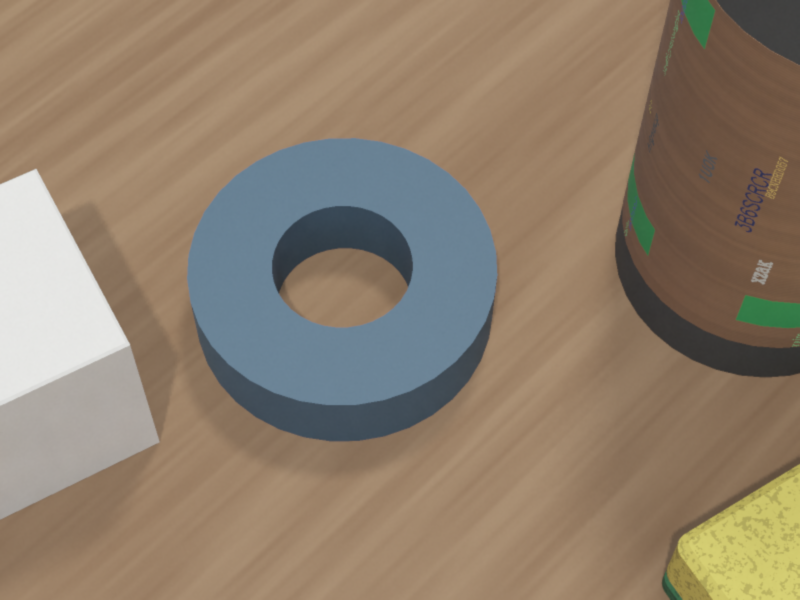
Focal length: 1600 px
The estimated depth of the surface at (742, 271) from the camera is 0.333 m.
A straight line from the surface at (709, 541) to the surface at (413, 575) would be 0.065 m long.
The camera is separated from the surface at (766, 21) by 0.272 m.
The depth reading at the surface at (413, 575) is 0.346 m.
